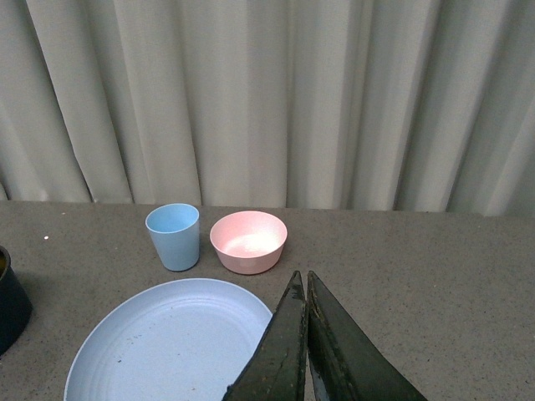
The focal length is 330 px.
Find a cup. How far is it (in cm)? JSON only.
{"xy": [173, 236], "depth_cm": 46.1}
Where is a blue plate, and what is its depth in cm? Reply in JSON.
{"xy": [166, 334], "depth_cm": 40.6}
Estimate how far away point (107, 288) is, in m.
0.482
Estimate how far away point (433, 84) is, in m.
0.562
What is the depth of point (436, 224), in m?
0.611
